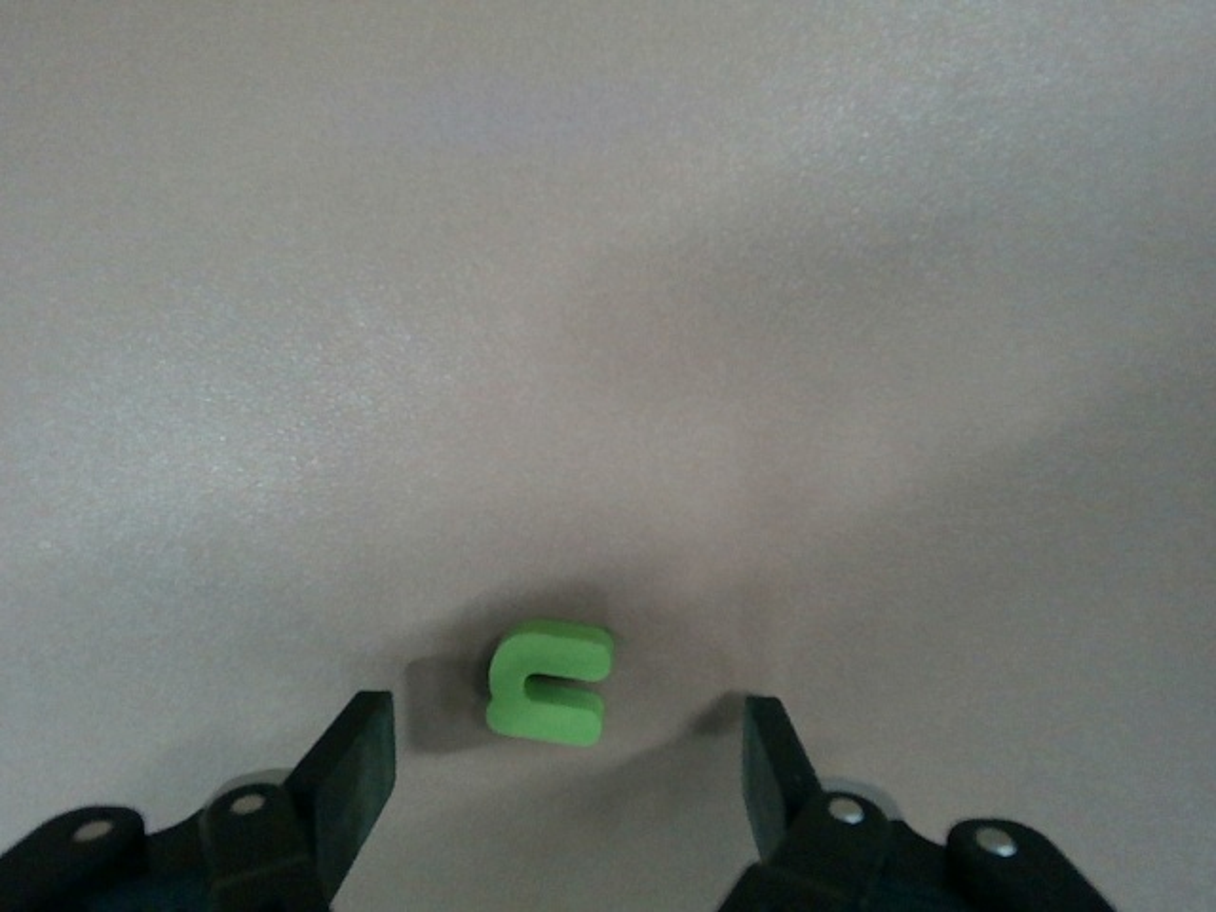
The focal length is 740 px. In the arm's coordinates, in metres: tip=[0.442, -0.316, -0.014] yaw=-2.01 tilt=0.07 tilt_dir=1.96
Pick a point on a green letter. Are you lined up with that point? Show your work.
Green letter: pixel (548, 684)
Where the gripper would land: (567, 742)
Error right in the picture ≈ -0.003 m
Error up in the picture ≈ 0.018 m
Picture right, in the arm's axes = (cos(yaw), sin(yaw)) = (cos(-2.01), sin(-2.01)) = (-0.425, -0.905)
Picture up, in the arm's axes = (-sin(yaw), cos(yaw)) = (0.905, -0.425)
Move = error right · picture right + error up · picture up = -0.003 · (-0.425, -0.905) + 0.018 · (0.905, -0.425) = (0.018, -0.005) m
Goal = tip + move = (0.442, -0.316) + (0.018, -0.005) = (0.460, -0.321) m
Distance to move = √(0.018² + (-0.005)²) = 0.019 m
Lined up (within 0.02 m)? 0.019 < 0.02, so yes
